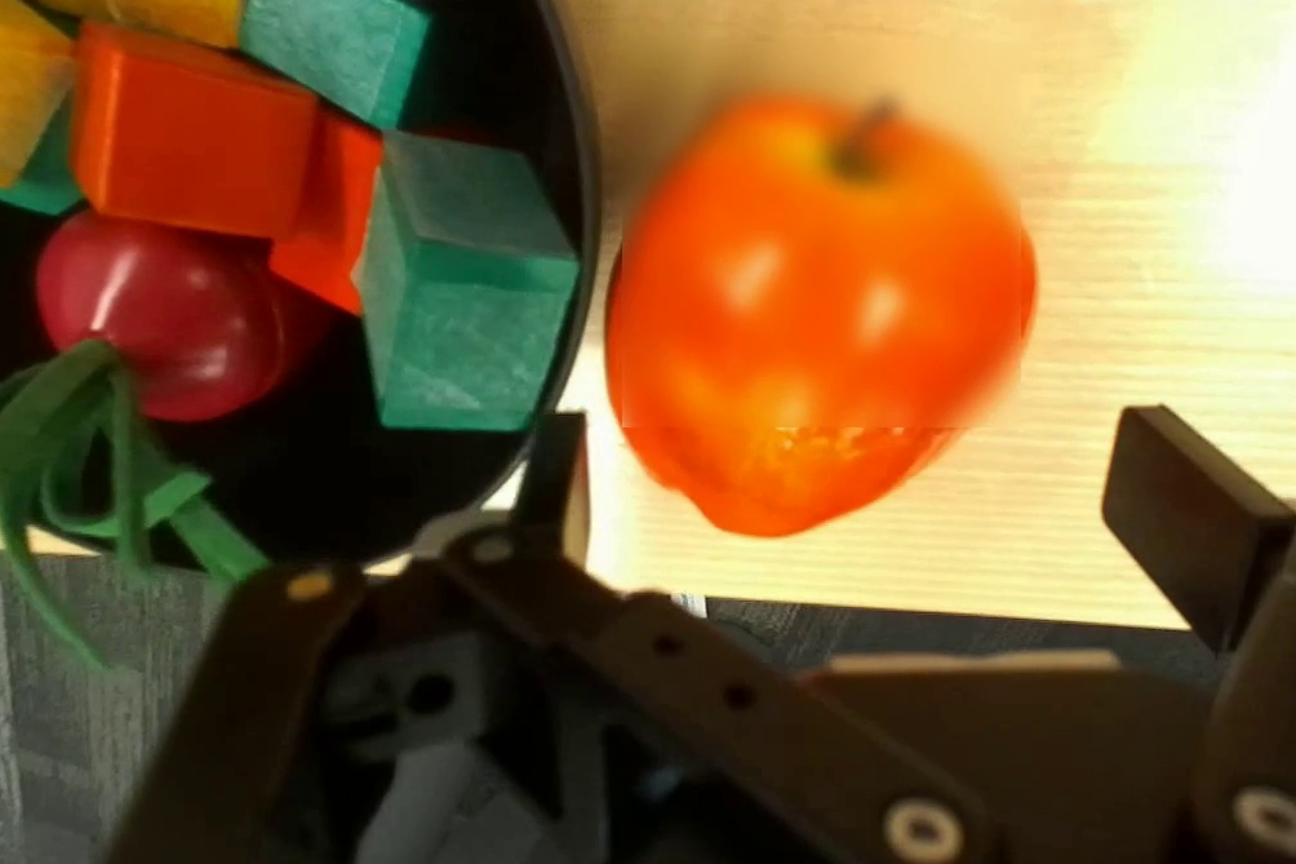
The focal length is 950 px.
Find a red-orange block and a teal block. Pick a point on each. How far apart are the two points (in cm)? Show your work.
Red-orange block: at (192, 131), depth ≈ 19.3 cm
Teal block: at (469, 270), depth ≈ 18.0 cm
Offset across the image ≈ 6.7 cm
Depth offset = 19.3 - 18.0 = 1.3 cm
Straight-line distance = sqrt(offset across the image^2 + depth offset^2) = sqrt(6.7^2 + 1.3^2) = 6.8 cm
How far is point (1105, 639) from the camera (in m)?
1.40
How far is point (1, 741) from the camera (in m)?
1.71
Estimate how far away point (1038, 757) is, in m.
0.08
